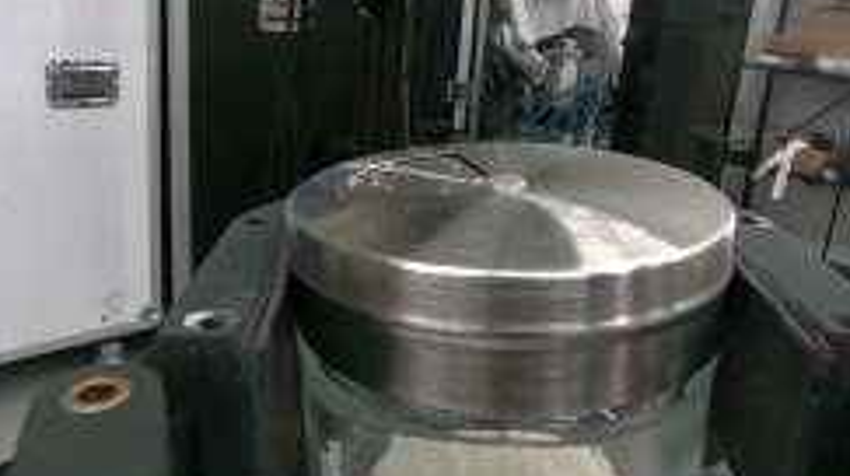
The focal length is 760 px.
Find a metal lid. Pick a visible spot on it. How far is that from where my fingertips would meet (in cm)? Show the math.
Where the fingertips would meet: pixel (483, 255), depth: about 11.2 cm
Metal lid: pixel (512, 267), depth: about 7.0 cm
Ahead = object depth - fingertip depth = 7.0 - 11.2 = -4.2 cm
Right of the fingertips: about -0.1 cm
Down from the fingertips: about -0.1 cm
Straight-line distance = sqrt(ahead^2 + right^2 + down^2) = sqrt((-4.2)^2 + (-0.1)^2 + (-0.1)^2) = 4.2 cm
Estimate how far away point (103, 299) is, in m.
1.860
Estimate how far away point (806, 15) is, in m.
2.837
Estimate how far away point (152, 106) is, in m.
1.799
